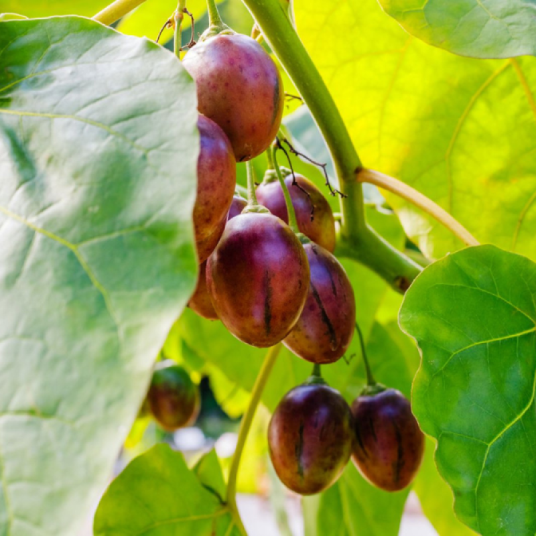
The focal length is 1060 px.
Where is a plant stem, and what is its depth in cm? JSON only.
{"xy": [248, 425], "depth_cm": 51.5}
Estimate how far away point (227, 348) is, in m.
0.607
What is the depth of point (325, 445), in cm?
46.5
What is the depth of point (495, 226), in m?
0.525
